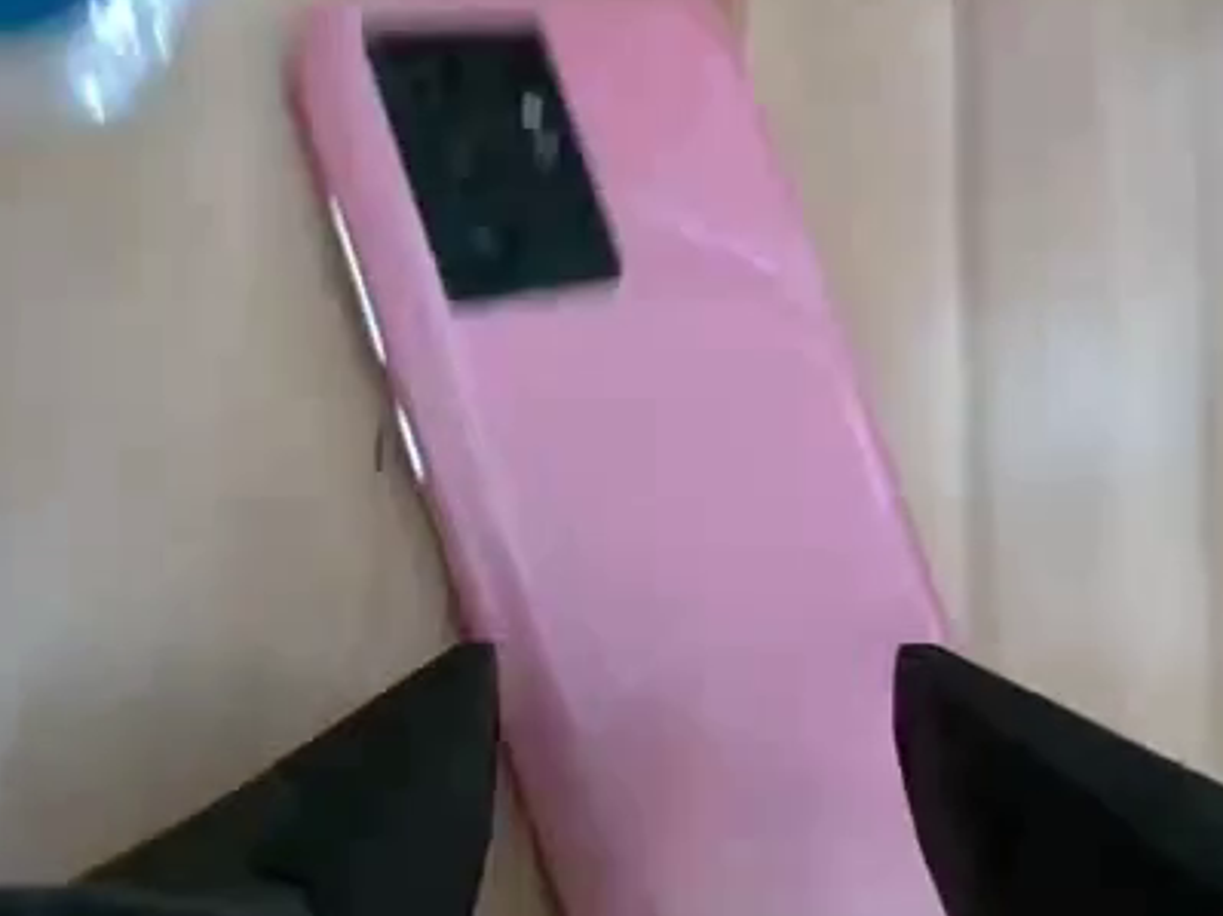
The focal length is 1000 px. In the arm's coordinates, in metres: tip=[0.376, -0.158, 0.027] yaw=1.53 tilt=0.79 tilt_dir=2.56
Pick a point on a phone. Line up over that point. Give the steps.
Phone: at (691, 583)
Where the gripper would land: (647, 705)
Error right in the picture ≈ 0.005 m
Error up in the picture ≈ 0.016 m
Picture right, in the arm's axes = (cos(yaw), sin(yaw)) = (cos(1.53), sin(1.53)) = (0.041, 0.999)
Picture up, in the arm's axes = (-sin(yaw), cos(yaw)) = (-0.999, 0.041)
Move = error right × picture right + error up × picture up = 0.005 × (0.041, 0.999) + 0.016 × (-0.999, 0.041) = (-0.016, 0.006) m
Target = tip + move = (0.376, -0.158) + (-0.016, 0.006) = (0.360, -0.152) m
Distance to move = √((-0.016)² + 0.006²) = 0.017 m
Lined up before moving (within 0.02 m)? 0.017 < 0.02, so yes
